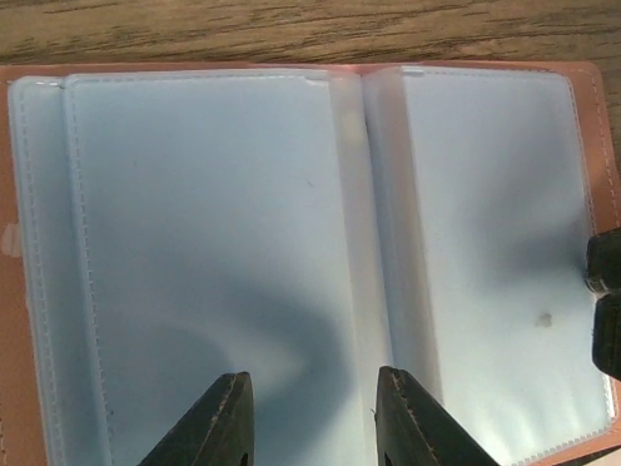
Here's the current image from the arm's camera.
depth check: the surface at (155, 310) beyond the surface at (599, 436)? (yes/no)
no

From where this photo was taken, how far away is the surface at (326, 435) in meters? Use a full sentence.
The depth of the surface at (326, 435) is 0.104 meters.

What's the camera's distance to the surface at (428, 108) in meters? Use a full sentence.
From where the picture was taken, the surface at (428, 108) is about 0.110 meters away.

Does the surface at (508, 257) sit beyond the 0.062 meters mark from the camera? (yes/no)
yes

